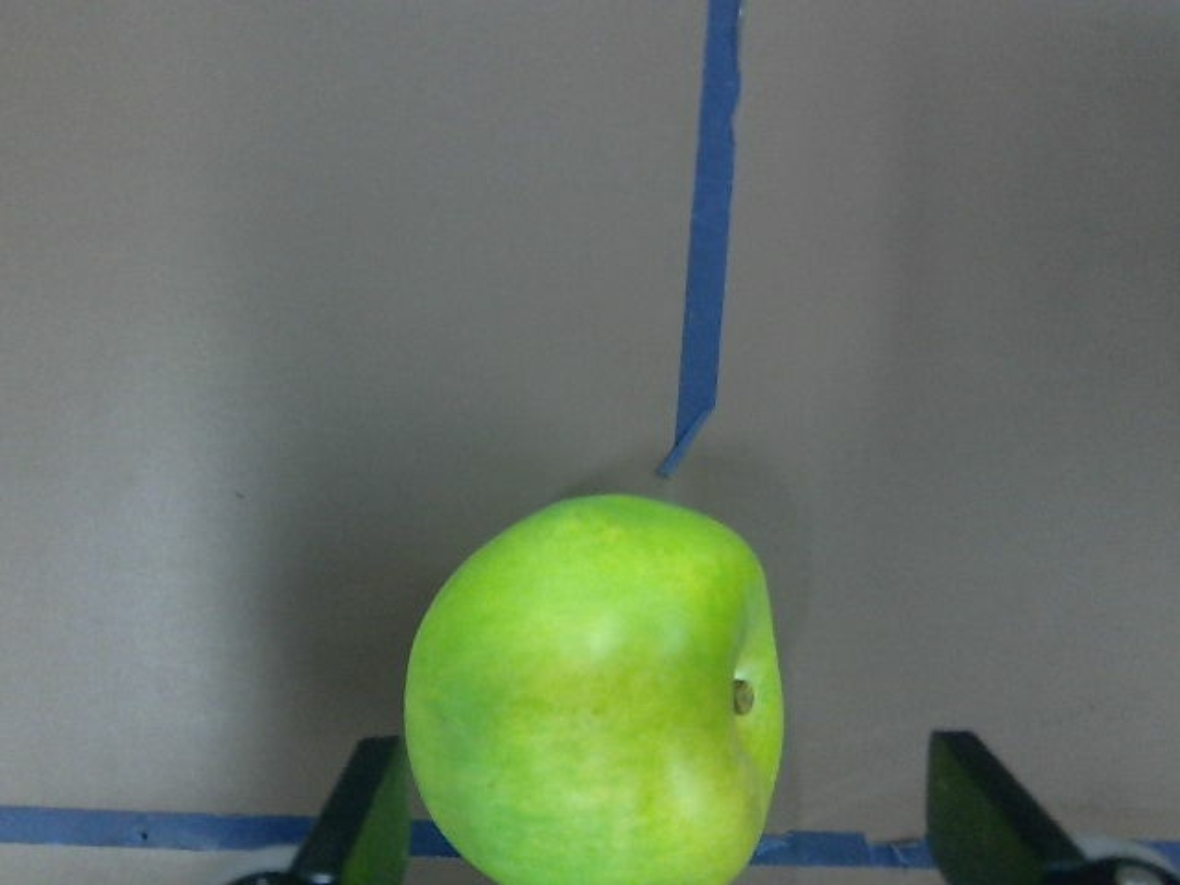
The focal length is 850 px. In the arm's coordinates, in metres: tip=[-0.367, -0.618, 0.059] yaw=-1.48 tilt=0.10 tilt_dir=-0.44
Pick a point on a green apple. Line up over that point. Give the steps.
Green apple: at (596, 690)
Where the gripper would land: (661, 752)
Gap right in the picture ≈ -0.013 m
Gap up in the picture ≈ 0.013 m
Picture right, in the arm's axes = (cos(yaw), sin(yaw)) = (cos(-1.48), sin(-1.48)) = (0.091, -0.996)
Picture up, in the arm's axes = (-sin(yaw), cos(yaw)) = (0.996, 0.091)
Move = gap right · picture right + gap up · picture up = -0.013 · (0.091, -0.996) + 0.013 · (0.996, 0.091) = (0.012, 0.014) m
Goal = tip + move = (-0.367, -0.618) + (0.012, 0.014) = (-0.355, -0.604) m
Length of the move = √(0.012² + 0.014²) = 0.018 m
Lined up before the move (within 0.02 m)? 0.018 < 0.02, so yes
